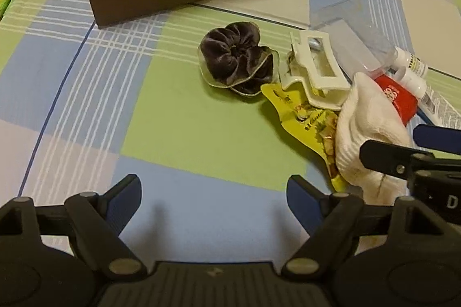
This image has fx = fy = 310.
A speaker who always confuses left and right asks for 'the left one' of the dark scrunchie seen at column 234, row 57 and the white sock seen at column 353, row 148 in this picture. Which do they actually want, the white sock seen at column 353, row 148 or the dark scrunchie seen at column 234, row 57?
the white sock
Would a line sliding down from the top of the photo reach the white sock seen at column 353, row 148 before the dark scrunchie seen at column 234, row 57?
no
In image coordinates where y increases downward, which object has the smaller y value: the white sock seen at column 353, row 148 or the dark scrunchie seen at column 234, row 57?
the dark scrunchie
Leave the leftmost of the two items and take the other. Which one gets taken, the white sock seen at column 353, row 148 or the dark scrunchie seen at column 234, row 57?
the white sock
